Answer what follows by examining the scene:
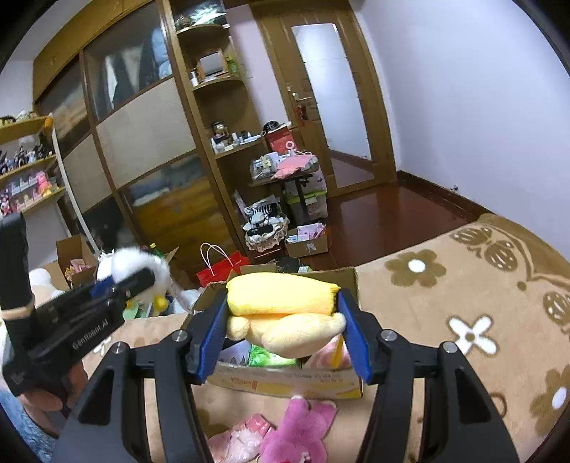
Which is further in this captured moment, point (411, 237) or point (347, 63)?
point (347, 63)

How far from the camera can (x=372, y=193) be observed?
6.024 feet

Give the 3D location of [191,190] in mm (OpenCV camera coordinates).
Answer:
(-575, -287, 1264)

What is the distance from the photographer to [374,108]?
5.235ft

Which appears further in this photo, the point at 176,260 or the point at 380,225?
the point at 380,225

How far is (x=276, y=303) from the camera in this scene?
9.5 centimetres

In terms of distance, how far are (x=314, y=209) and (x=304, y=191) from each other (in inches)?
6.59

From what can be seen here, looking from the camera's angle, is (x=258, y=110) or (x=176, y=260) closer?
(x=176, y=260)

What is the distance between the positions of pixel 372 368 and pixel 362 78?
2097 mm

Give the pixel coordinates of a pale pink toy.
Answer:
(242,438)

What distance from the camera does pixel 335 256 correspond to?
1223mm

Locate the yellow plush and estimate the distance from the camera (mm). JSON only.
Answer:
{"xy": [283, 315], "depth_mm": 96}

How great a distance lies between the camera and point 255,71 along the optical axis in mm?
1364

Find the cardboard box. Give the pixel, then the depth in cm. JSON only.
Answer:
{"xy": [285, 378], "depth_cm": 18.9}

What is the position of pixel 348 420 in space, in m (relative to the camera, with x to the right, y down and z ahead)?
(0.077, 0.221, 0.186)

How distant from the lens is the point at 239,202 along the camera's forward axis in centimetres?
138.4

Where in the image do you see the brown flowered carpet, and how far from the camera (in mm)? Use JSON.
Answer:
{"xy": [463, 321], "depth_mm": 225}

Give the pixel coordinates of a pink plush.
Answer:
(303, 431)

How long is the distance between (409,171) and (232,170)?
1.55 m

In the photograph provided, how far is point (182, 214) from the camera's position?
132.7 cm

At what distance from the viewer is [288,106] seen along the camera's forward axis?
152.5 cm

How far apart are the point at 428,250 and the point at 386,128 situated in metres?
1.78
